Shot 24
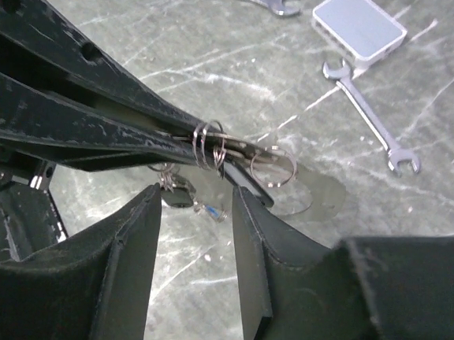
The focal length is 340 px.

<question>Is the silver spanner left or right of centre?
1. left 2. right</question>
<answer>2.</answer>
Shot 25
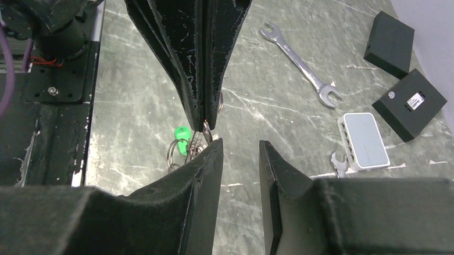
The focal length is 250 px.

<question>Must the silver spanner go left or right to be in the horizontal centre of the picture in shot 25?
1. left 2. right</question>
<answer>1.</answer>
